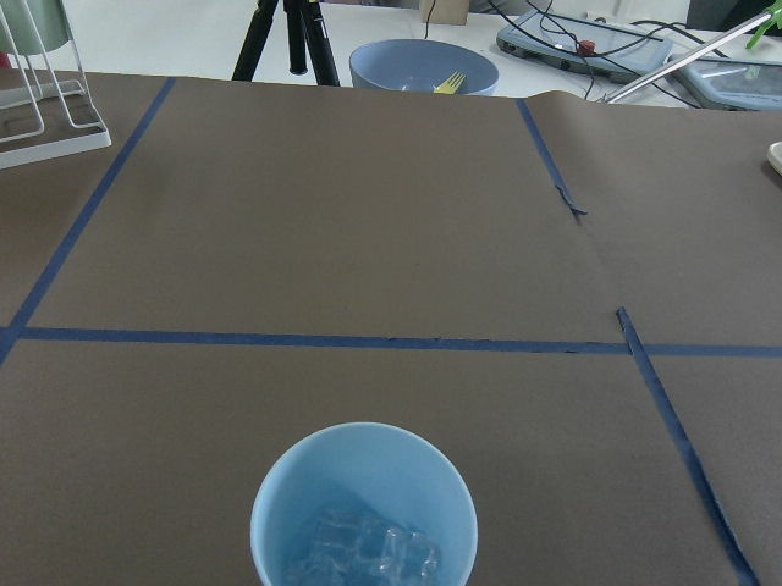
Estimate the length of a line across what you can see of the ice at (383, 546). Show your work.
True size ≈ 5.6 cm
Edges: (309, 546), (436, 546)
Size in pixels = 436 − 309 = 127 px
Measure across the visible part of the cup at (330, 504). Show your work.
True size ≈ 8.0 cm
Edges: (254, 504), (472, 504)
Size in pixels = 472 − 254 = 218 px
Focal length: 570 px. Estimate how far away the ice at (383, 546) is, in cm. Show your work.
Distance = focal length × true size / size in pixels = 570 × 5.6 / 127 = 25.1 cm
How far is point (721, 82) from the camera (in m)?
0.972
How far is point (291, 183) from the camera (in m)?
0.500
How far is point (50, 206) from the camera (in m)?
0.448
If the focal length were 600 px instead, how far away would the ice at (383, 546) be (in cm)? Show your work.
Distance = focal length × true size / size in pixels = 600 × 5.6 / 127 = 26.5 cm
